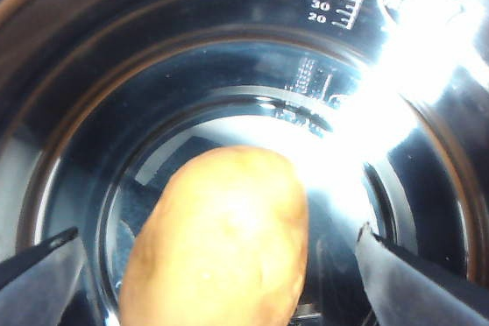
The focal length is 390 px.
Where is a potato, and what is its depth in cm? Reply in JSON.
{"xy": [218, 255], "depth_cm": 11.1}
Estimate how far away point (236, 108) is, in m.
0.202
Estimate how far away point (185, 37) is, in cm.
16.8
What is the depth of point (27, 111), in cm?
14.7
